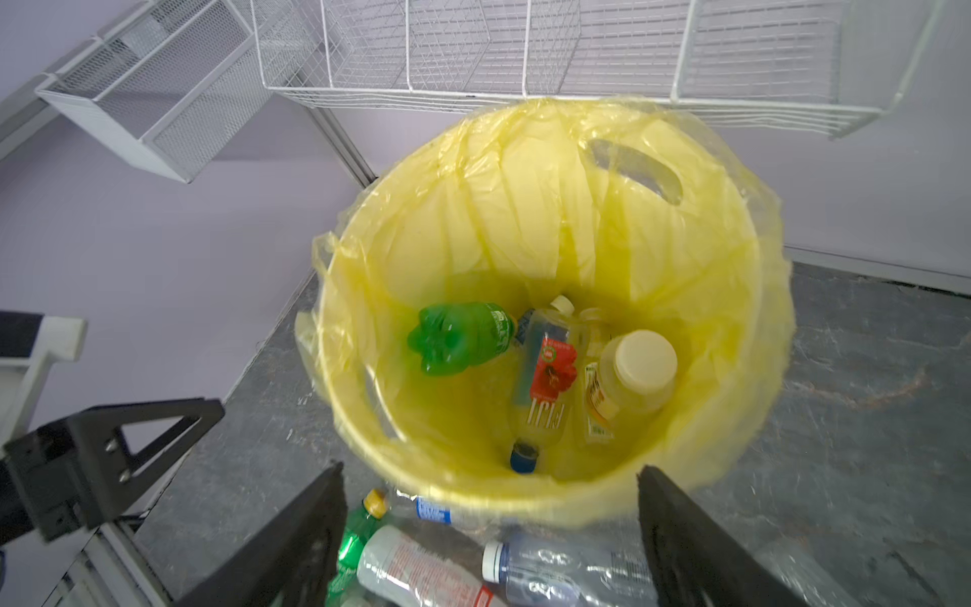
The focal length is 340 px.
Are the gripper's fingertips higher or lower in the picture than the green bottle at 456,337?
lower
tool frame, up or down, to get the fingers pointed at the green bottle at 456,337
down
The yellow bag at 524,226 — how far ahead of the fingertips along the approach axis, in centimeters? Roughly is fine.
29 cm
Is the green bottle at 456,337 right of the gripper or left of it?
left
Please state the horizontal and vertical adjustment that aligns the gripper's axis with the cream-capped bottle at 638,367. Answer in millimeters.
107 mm to the right / 67 mm down
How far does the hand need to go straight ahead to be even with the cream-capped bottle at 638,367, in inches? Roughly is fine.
5 in
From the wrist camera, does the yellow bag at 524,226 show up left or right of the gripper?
right
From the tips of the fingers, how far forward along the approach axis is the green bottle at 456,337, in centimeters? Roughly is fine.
20 cm
